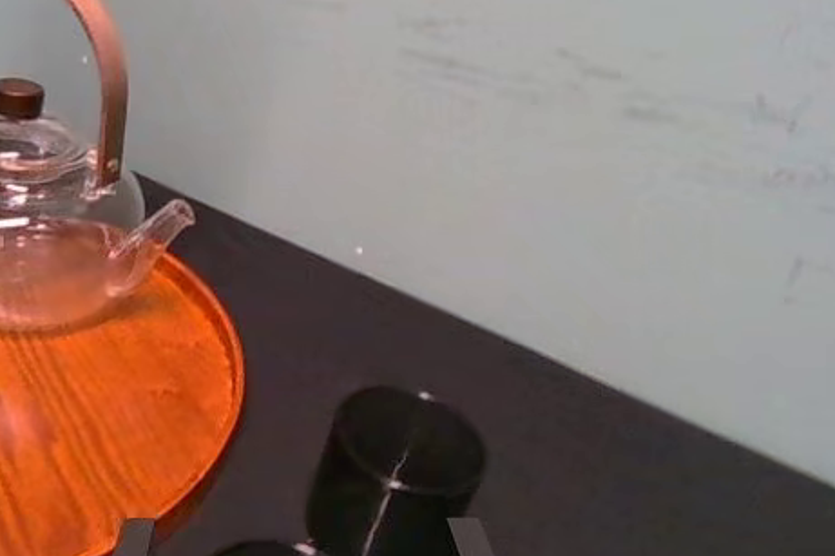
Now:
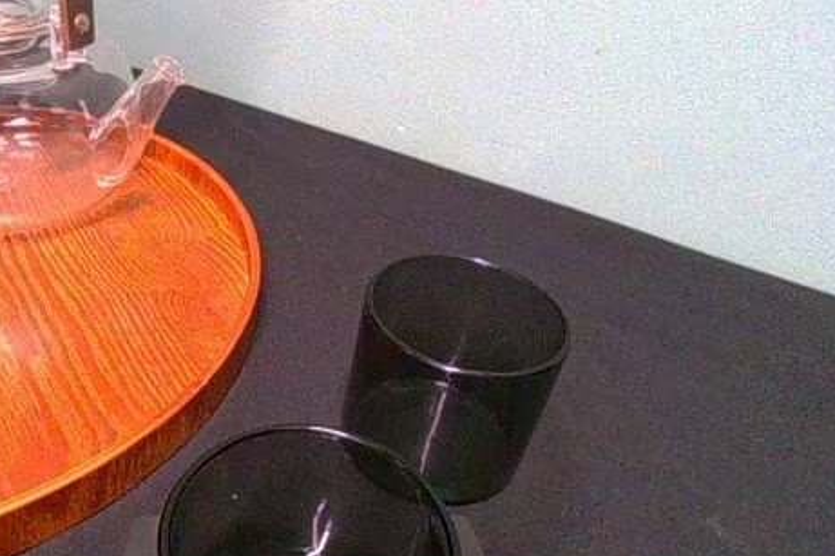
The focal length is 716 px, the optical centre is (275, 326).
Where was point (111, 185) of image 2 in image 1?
[119, 295]
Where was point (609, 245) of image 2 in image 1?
[525, 369]
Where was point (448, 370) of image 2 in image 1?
[392, 485]
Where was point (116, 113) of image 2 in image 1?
[133, 238]
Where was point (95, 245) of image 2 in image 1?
[101, 344]
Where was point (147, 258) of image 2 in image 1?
[146, 358]
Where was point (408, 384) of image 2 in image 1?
[360, 488]
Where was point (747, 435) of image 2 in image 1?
[618, 541]
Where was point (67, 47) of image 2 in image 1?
[99, 184]
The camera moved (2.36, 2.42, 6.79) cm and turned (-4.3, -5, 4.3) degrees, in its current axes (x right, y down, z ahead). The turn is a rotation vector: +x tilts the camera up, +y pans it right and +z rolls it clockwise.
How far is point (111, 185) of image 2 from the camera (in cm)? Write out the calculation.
In image 1: (119, 295)
Lens distortion: small
Corrected for the turn = (119, 295) rotated by (4.3, 5, -4.3) degrees = (179, 251)
Parallax in x = 179 − 111 = 68 px
Pixels from centre = 179 − 275 = -96 px
Depth = (focal length × move right − pixels from centre × move ahead) ÷ parallax = (716 × 2.36 − (-96) × 6.79) ÷ 68 = (1689.76 − (-651.84)) ÷ 68 = 2341.6 ÷ 68 = 34.4 cm
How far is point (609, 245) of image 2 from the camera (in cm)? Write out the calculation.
In image 1: (525, 369)
Lens distortion: small
Corrected for the turn = (525, 369) rotated by (4.3, 5, -4.3) degrees = (598, 294)
Parallax in y = 294 − 245 = 49 px
Pixels from centre = 294 − 326 = -32 px
Depth = (focal length × move down − pixels from centre × move ahead) ÷ parallax = (716 × 2.42 − (-32) × 6.79) ÷ 49 = (1732.72 − (-217.28)) ÷ 49 = 1950 ÷ 49 = 39.8 cm
